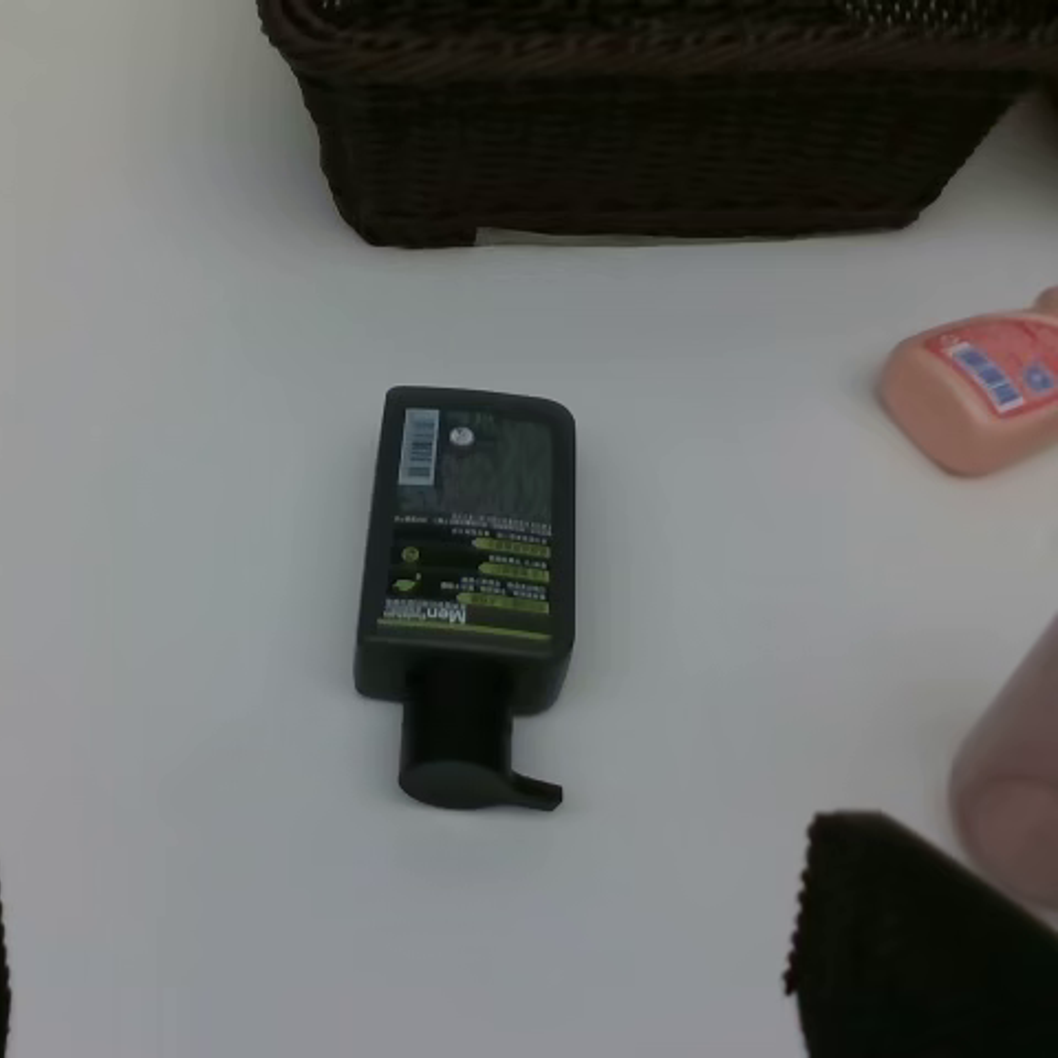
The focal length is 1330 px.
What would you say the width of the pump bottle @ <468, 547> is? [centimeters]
~6.3cm
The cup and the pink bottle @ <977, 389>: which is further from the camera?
the pink bottle
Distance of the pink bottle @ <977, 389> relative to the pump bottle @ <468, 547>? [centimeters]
~18.4cm
